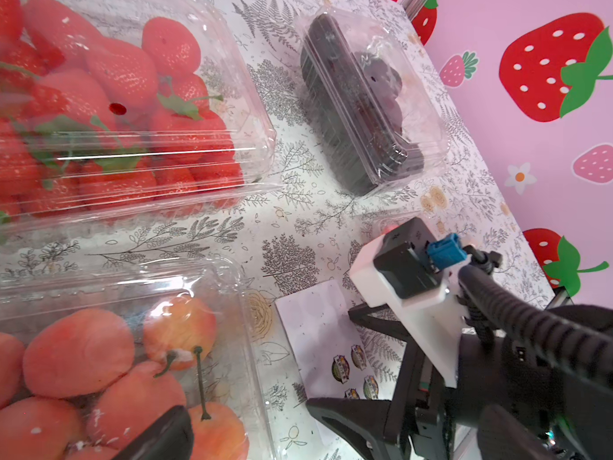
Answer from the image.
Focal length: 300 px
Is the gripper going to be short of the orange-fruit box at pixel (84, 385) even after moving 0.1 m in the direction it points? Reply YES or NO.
NO
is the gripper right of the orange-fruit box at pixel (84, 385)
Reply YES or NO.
YES
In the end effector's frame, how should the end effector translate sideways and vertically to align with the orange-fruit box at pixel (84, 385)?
left: 0.125 m / down: 0.035 m
